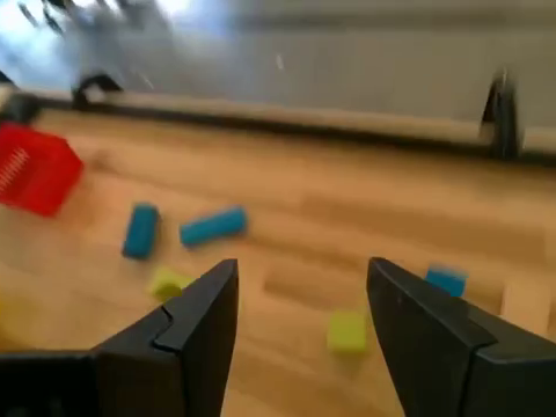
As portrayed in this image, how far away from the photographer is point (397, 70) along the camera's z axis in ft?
5.382

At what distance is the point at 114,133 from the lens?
1.858 feet

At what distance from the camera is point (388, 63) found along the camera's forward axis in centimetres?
167.3

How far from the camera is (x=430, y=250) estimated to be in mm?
349

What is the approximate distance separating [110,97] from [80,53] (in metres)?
2.339

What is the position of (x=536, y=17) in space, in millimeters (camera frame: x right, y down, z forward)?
(1077, -794, 1563)

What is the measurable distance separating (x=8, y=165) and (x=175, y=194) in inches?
12.23

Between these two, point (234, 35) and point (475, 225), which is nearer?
point (475, 225)

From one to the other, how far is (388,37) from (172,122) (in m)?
1.535

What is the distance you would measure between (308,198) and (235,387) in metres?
0.202

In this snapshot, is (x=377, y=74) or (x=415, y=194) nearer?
(x=415, y=194)

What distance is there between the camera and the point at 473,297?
0.321 meters

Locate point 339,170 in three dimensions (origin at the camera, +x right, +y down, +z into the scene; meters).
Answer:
(0.069, -0.042, 0.419)

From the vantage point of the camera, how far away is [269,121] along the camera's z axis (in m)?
0.464

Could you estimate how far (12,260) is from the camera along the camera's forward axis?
1.645ft

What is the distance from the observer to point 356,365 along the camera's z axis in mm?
322

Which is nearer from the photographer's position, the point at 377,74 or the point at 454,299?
the point at 454,299
